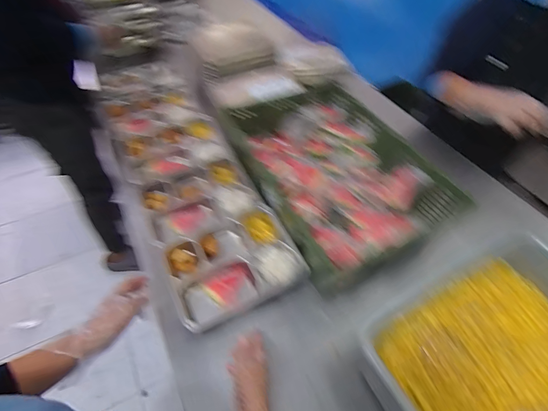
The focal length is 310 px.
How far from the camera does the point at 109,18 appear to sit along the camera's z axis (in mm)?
1182

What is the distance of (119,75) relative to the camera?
3.756 feet

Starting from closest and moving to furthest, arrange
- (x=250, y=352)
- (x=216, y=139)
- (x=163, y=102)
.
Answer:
(x=250, y=352) → (x=216, y=139) → (x=163, y=102)

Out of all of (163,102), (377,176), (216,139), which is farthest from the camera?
(163,102)

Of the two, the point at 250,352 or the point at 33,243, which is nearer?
the point at 250,352

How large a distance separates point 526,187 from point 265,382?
1846mm

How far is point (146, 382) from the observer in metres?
1.321

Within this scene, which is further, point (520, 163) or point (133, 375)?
point (520, 163)

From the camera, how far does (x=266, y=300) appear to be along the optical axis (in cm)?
66.1

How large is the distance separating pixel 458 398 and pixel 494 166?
5.207 ft

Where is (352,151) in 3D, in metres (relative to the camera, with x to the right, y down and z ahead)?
(0.225, -0.154, 0.900)

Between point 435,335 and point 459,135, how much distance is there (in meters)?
1.171

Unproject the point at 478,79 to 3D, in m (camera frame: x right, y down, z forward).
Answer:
(0.654, -0.402, 1.008)

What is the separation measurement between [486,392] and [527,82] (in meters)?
0.941

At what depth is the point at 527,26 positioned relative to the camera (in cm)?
92.9

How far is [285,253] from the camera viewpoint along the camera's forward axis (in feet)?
2.341

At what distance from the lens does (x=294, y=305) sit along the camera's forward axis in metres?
0.677

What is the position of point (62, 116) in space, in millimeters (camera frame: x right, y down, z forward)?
(-707, -297, 1050)

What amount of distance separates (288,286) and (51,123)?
0.983 metres

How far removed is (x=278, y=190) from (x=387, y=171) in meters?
0.297

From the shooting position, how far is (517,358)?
21.38 inches

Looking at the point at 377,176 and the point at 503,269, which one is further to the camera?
the point at 377,176

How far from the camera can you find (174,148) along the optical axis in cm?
95.0
